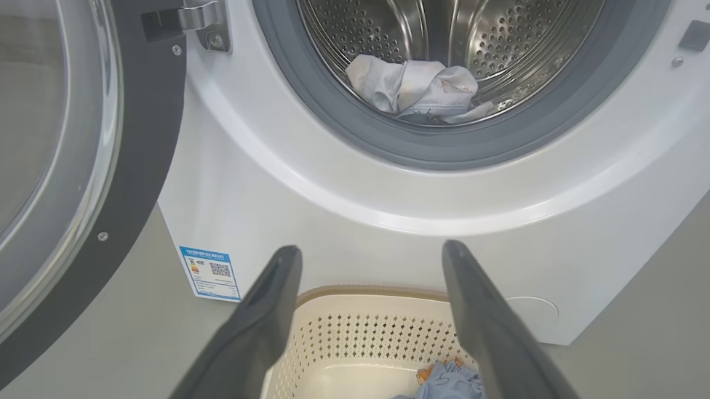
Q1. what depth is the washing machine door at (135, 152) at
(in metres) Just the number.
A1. 0.259

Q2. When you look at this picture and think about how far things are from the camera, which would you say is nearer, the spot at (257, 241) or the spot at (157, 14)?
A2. spot at (157, 14)

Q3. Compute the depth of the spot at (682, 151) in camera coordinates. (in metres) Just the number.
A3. 0.290

